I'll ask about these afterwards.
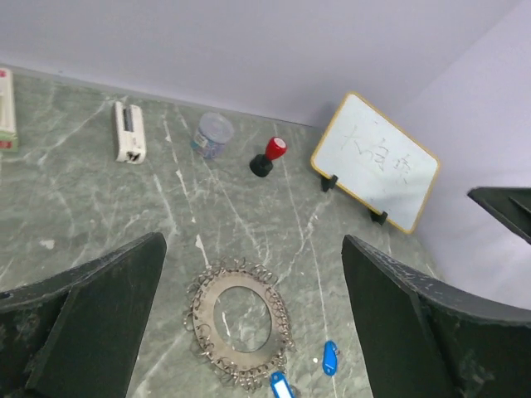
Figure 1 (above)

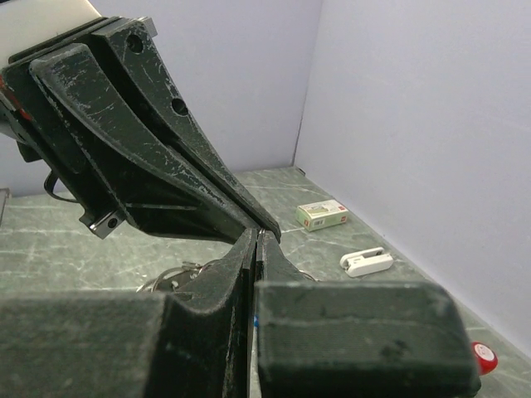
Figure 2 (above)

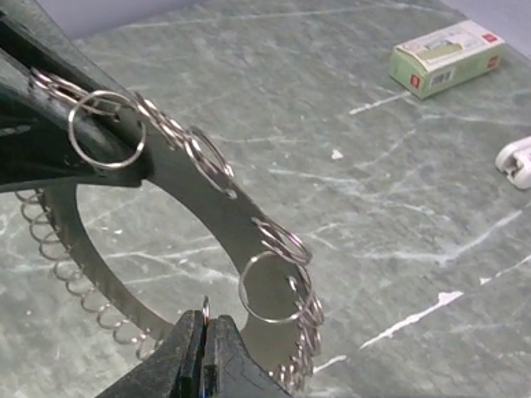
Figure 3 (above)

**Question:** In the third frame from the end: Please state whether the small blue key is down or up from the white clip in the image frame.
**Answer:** Down.

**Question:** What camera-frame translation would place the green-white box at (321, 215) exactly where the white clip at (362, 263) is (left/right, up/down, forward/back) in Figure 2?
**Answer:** 2.4 inches to the right, 3.3 inches down, 4.3 inches back.

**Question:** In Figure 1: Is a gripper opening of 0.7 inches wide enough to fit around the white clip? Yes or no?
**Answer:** No.

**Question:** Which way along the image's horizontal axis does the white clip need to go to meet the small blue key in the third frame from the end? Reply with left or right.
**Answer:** Right.

